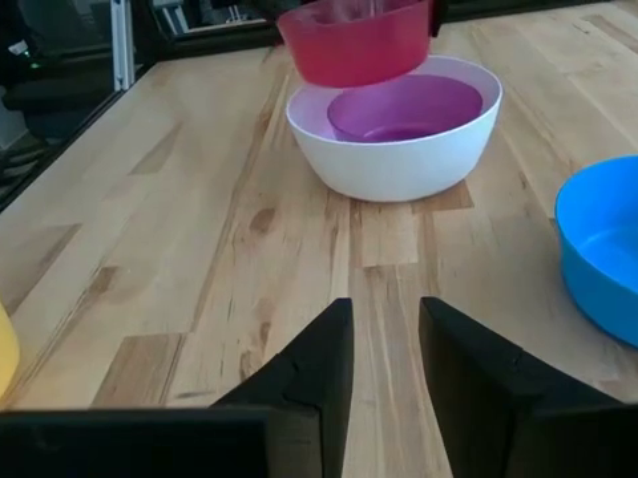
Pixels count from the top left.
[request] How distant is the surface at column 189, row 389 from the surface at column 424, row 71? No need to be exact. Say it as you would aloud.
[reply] Thirty-one centimetres.
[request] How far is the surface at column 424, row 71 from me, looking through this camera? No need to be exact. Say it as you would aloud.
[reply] Thirty-seven centimetres.
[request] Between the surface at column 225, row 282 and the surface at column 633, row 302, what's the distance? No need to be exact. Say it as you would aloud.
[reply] Twenty-three centimetres.
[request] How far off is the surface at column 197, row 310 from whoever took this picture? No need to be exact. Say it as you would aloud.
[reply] Twenty-seven centimetres.
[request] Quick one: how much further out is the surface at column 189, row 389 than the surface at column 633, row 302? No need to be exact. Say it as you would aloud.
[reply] Six centimetres.
